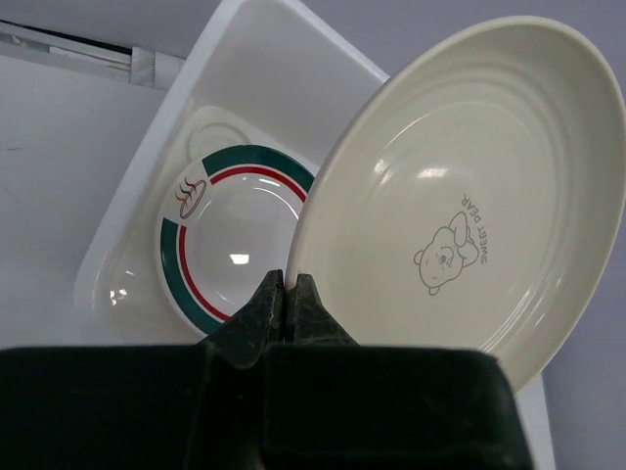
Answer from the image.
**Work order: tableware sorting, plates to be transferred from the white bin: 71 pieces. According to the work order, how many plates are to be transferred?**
The work order specifies 71 pieces.

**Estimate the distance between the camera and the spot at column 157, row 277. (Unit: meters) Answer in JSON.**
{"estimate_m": 0.347}

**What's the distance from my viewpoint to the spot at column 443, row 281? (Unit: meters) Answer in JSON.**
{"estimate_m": 0.198}

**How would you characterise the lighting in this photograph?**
The lighting is rather dim, with bright reflections on the glossy surfaces.

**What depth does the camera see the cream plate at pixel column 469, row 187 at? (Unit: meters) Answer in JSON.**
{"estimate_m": 0.185}

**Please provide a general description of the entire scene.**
A dark two-fingered gripper holds a cream plate printed with a bear by its rim. Beneath it is a white bin containing a white dish with a green and red rim. The bin rests among plain pale grey and purplish surfaces.

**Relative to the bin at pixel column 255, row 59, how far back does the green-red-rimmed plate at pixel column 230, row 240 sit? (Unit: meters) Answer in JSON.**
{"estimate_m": 0.056}

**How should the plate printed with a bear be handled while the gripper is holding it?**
Grip the rim firmly but gently.

